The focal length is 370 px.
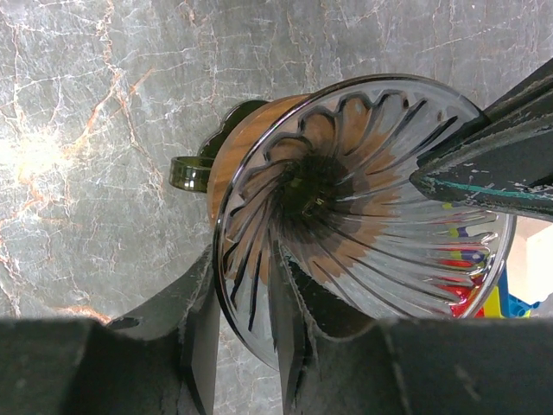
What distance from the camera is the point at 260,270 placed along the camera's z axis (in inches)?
5.79

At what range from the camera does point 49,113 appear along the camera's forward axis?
0.705 feet

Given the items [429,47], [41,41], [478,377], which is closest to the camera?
[478,377]

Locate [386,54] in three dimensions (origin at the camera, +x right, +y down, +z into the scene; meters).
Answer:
(0.081, -0.113, 0.283)

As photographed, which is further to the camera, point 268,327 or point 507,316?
point 507,316

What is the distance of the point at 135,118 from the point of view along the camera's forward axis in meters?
0.23

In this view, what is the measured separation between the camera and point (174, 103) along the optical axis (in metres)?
0.24

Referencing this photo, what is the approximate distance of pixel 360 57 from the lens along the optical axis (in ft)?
0.91

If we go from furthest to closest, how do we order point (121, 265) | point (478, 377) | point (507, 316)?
1. point (507, 316)
2. point (121, 265)
3. point (478, 377)

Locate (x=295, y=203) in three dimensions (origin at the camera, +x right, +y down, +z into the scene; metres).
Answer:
(0.009, -0.002, 0.183)

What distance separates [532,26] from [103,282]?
39.6cm

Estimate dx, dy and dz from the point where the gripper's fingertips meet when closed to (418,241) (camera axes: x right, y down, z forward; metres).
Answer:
(0.075, -0.002, 0.022)

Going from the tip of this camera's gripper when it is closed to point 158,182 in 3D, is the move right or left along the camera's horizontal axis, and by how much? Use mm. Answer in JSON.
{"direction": "left", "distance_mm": 69}

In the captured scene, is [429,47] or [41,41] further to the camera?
[429,47]

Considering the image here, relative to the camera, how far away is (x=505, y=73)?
0.33 meters

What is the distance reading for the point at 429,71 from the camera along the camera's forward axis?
11.80 inches

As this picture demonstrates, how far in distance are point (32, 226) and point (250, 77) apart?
173mm

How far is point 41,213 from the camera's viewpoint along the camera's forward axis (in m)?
0.23

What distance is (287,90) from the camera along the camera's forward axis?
0.26 m

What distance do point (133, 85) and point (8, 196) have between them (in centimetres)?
10.4

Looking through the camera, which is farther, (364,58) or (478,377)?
(364,58)

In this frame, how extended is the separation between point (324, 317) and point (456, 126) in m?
0.10

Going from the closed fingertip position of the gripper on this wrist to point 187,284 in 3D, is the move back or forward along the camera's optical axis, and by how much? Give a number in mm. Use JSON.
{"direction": "back", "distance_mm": 51}

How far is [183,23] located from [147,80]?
4.2 centimetres

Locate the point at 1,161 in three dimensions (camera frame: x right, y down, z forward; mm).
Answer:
(-166, -28, 213)

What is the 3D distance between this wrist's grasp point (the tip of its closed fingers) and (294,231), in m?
0.04

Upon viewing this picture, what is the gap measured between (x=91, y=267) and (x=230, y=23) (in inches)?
7.40
